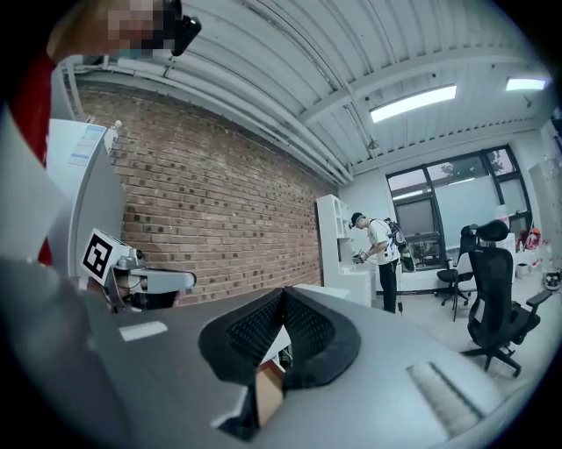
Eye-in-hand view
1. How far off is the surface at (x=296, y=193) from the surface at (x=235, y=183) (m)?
0.88
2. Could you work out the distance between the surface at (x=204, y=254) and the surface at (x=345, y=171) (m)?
2.57
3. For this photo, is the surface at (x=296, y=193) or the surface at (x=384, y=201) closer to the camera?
surface at (x=296, y=193)
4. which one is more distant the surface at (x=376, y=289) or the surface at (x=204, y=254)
surface at (x=376, y=289)
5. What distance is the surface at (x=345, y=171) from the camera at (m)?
2.29
